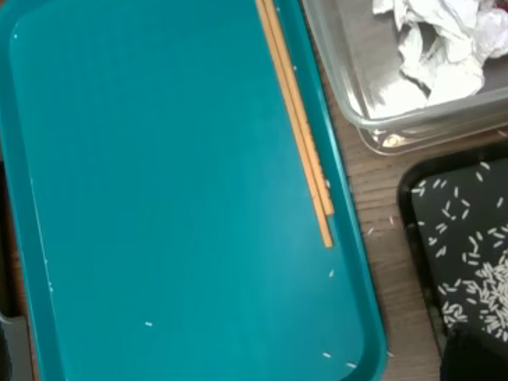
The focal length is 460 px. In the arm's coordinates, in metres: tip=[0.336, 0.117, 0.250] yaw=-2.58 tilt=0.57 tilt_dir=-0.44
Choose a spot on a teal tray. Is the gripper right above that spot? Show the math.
Teal tray: pixel (197, 304)
Spot straight below the gripper: (337, 242)
Offset right in the image ≈ -0.112 m
Offset up in the image ≈ -0.056 m
Image right, in the arm's axes = (cos(yaw), sin(yaw)) = (cos(-2.58), sin(-2.58)) = (-0.846, -0.533)
Image up, in the arm's axes = (-sin(yaw), cos(yaw)) = (0.533, -0.846)
Move = offset right * image right + offset up * image up = -0.112 * (-0.846, -0.533) + (-0.056) * (0.533, -0.846) = (0.065, 0.107) m
New position = tip + move = (0.336, 0.117) + (0.065, 0.107) = (0.401, 0.224) m
Length of the move = sqrt(0.065^2 + 0.107^2) = 0.125 m
Lined up (within 0.02 m)? 0.125 >= 0.02, so no
